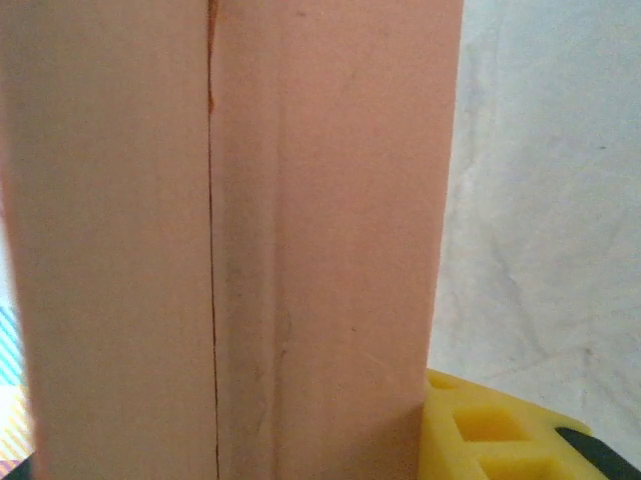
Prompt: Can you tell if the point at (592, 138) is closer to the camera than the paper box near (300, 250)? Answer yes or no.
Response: no

